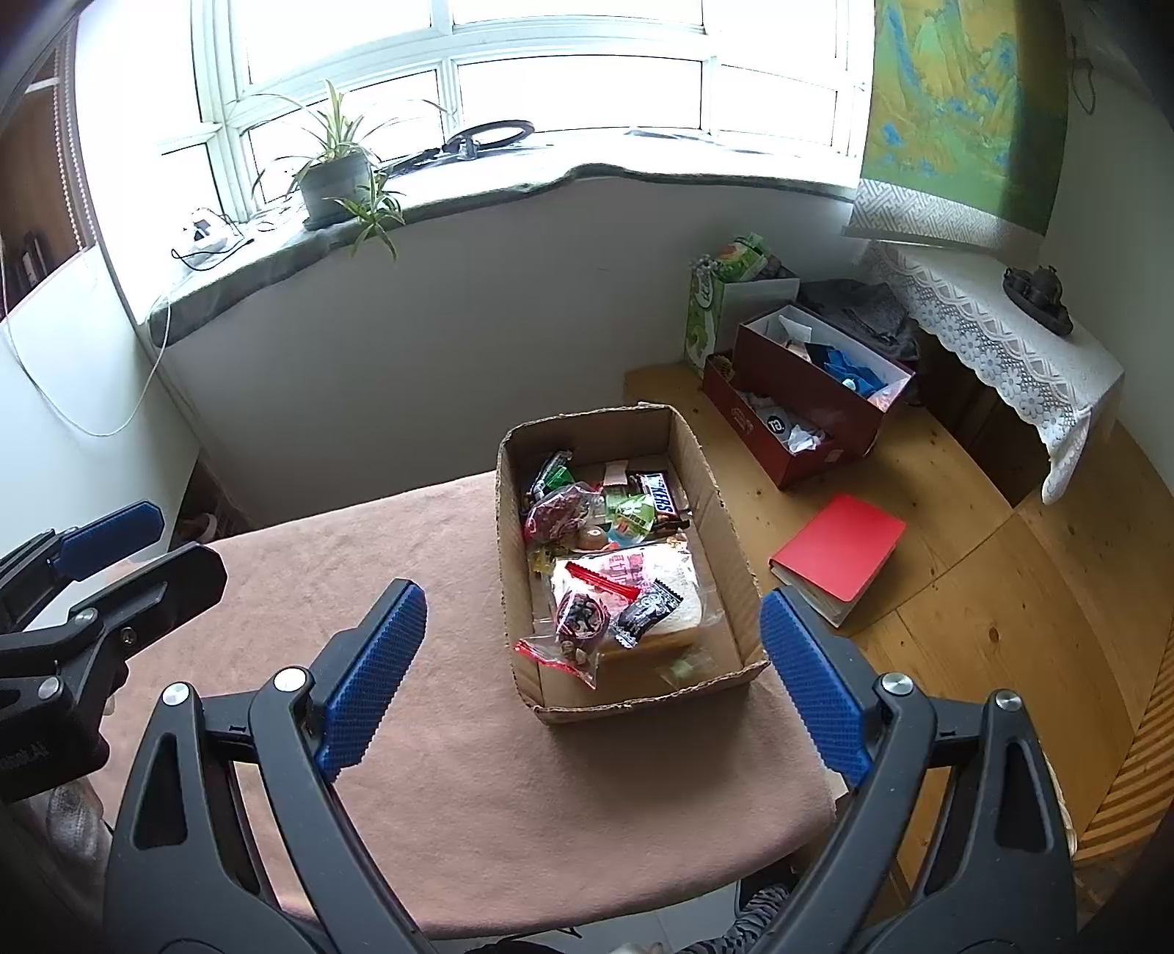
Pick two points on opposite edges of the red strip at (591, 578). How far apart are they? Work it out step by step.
True span: about 5.3 cm
Edge pixels: (565, 569), (637, 595)
Span in the image = sqrt((637 - 565)^2 + (595 - 569)^2) = 77 px
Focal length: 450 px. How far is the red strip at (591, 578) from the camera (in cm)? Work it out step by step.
Distance from the camera = focal length * true span / span in the image = 450 * 5.3 / 77 = 31.0 cm
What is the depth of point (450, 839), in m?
0.224
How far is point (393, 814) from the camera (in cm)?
23.3
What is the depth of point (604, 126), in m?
1.214
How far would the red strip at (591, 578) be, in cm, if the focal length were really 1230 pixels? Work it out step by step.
Distance from the camera = focal length * true span / span in the image = 1230 * 5.3 / 77 = 84.7 cm
